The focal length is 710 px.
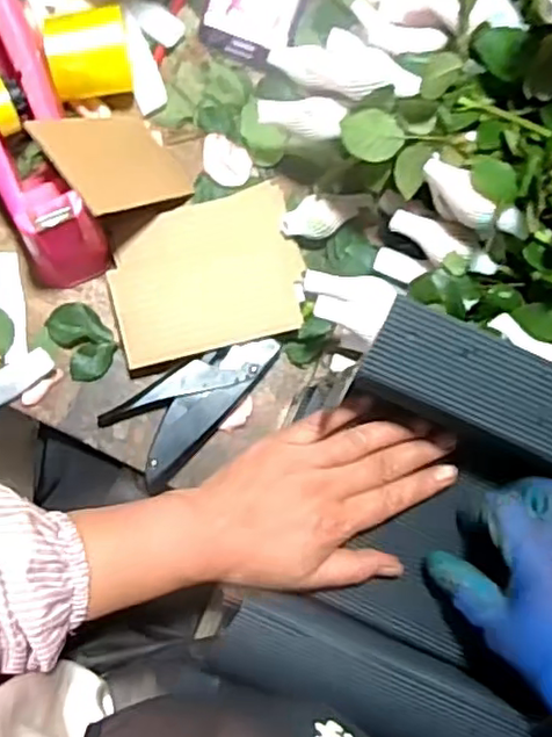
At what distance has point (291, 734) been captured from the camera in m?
0.343

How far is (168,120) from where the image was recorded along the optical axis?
60.0 centimetres

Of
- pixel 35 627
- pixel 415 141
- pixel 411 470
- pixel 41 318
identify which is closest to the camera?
pixel 35 627

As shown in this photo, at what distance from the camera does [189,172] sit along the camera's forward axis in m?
0.603

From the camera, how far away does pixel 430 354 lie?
16.27 inches

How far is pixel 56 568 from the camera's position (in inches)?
14.93

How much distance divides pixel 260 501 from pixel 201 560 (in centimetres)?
5.2

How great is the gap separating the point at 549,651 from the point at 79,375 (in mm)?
388

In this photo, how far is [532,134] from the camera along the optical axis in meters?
0.536

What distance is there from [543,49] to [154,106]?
0.288m

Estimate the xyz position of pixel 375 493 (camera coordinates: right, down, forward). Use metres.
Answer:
(0.062, 0.081, 0.458)

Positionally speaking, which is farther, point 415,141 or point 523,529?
point 415,141

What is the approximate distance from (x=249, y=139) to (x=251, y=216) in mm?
67

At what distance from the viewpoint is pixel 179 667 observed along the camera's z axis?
48.6 cm

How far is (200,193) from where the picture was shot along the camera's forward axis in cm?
59.8

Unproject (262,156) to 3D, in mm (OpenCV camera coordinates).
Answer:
(-13, -173, 608)

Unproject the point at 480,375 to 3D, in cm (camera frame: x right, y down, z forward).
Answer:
(11.4, 0.5, 41.7)

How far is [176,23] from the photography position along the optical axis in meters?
0.599

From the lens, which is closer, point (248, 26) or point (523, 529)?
point (523, 529)

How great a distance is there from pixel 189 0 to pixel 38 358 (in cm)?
31.8

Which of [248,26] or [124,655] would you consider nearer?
[124,655]

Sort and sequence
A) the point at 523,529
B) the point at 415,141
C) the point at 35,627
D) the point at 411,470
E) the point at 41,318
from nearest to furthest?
the point at 35,627 → the point at 523,529 → the point at 411,470 → the point at 415,141 → the point at 41,318

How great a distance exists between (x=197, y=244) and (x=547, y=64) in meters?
0.271
